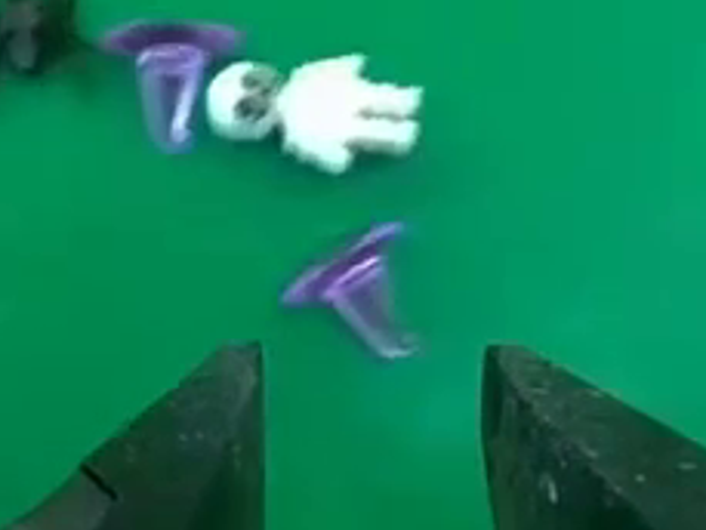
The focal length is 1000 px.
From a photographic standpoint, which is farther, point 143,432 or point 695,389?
point 695,389

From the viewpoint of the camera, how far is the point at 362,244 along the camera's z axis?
0.18 meters

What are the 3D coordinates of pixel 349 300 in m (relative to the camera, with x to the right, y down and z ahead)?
(-0.001, 0.006, 0.174)

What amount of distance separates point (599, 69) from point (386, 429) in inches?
3.01

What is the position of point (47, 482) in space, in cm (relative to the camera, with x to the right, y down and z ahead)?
(-5.1, 3.6, 16.4)

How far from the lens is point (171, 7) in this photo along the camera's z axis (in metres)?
0.18

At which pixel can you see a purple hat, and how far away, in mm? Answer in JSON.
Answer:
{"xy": [356, 285], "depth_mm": 174}

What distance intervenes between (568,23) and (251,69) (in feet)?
0.20

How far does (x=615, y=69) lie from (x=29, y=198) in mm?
109

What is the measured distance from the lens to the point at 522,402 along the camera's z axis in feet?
0.30

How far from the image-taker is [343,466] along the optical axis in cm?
17.0

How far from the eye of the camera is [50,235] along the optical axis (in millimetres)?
170

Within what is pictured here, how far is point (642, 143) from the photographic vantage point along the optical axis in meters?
0.18

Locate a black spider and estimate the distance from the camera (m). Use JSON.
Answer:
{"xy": [16, 16], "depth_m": 0.173}

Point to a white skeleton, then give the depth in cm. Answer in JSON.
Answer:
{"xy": [316, 112], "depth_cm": 17.1}

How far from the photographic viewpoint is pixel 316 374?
172mm

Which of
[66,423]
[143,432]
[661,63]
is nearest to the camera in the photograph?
[143,432]

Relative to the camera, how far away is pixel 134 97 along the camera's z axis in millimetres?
175

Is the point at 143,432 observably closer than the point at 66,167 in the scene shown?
Yes

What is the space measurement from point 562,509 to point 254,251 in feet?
0.32
